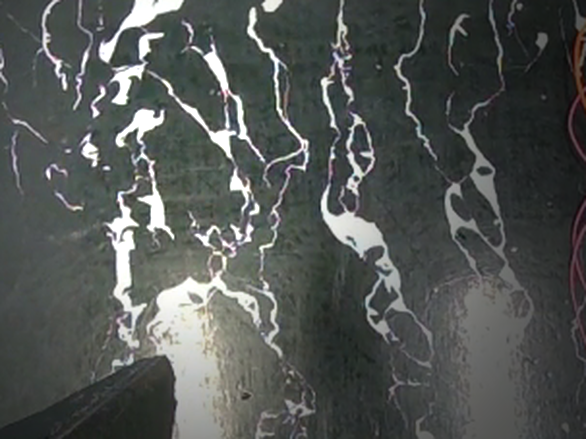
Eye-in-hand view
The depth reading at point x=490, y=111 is 0.34 meters.
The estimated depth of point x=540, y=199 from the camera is 0.33 meters.
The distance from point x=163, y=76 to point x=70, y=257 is 0.09 meters.
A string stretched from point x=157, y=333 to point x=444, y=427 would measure 0.13 meters.
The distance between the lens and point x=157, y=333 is 0.33 meters.
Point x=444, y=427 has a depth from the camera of 0.32 meters.
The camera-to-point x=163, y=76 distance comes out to 0.35 meters.
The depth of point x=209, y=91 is 0.34 meters.
